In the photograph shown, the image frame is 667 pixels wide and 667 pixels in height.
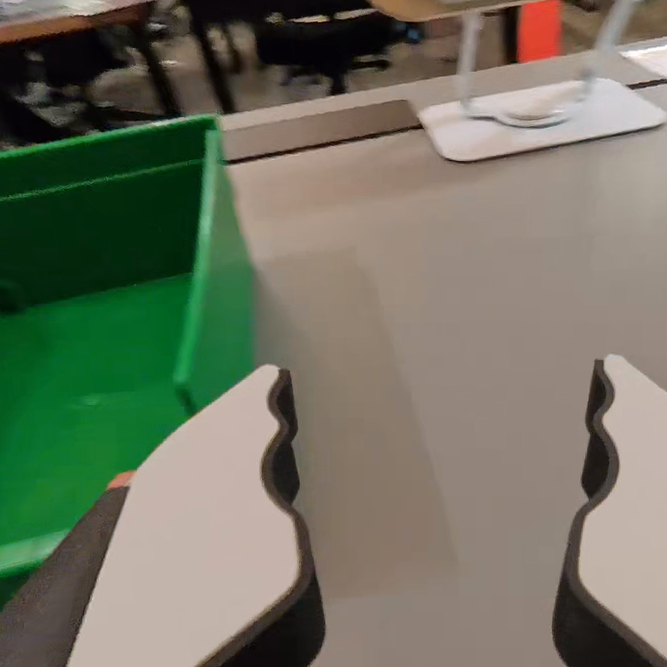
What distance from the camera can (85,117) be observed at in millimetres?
3177

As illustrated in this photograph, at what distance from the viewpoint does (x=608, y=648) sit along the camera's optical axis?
0.191 feet

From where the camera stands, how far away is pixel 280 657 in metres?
0.069

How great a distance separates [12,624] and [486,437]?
22.5 cm

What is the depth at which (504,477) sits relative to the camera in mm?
242

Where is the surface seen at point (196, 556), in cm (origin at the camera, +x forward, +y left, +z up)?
(7.9, 1.8, -3.1)

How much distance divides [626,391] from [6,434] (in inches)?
13.83

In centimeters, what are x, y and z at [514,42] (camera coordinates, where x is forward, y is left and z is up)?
(202.2, -66.4, 101.1)

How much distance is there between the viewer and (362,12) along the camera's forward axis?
2269mm

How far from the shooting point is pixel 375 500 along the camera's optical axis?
0.828 feet

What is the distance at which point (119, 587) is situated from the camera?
0.076 metres

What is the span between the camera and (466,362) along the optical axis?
1.025 ft

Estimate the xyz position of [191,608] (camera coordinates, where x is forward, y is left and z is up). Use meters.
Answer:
(0.071, 0.017, -0.035)

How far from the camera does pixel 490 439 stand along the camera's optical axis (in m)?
0.263
